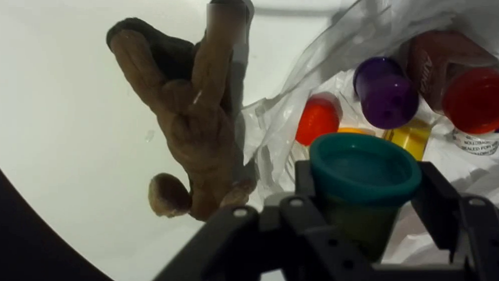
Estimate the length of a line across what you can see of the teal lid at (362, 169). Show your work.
True span ≈ 4.6 cm
Edge pixels: (310, 163), (420, 177)
Apparent span = √((420 - 310)² + (177 - 163)²) = 111 px
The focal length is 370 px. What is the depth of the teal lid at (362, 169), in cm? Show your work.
Distance from the camera = focal length · true span / apparent span = 370 · 4.6 / 111 = 15.3 cm
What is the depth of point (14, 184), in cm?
40.2
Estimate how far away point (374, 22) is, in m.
0.259
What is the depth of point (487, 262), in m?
0.089
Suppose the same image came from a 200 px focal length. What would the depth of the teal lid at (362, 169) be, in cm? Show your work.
Distance from the camera = focal length · true span / apparent span = 200 · 4.6 / 111 = 8.3 cm
